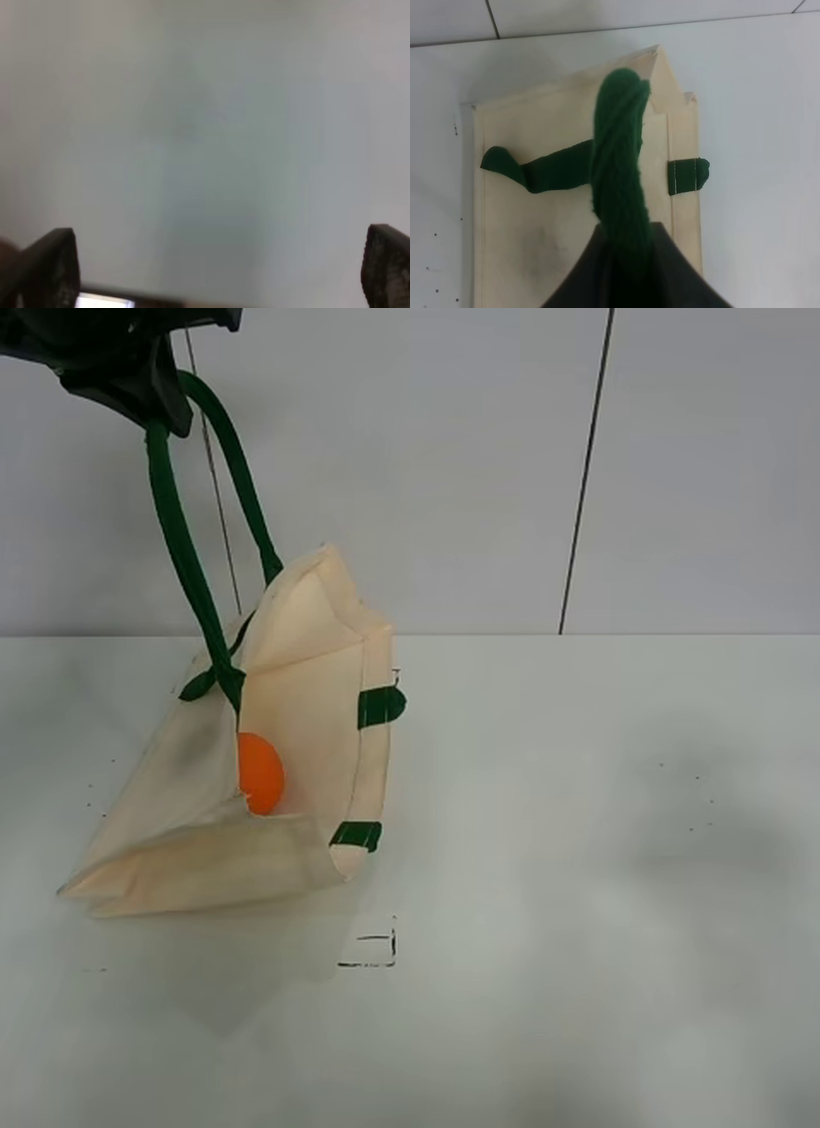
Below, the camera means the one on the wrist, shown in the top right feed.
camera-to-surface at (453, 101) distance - 44.7 cm
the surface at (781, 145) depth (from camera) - 47.4 cm
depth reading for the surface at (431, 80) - 45.0 cm
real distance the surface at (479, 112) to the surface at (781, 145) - 43.4 cm
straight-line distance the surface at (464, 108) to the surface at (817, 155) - 51.8 cm
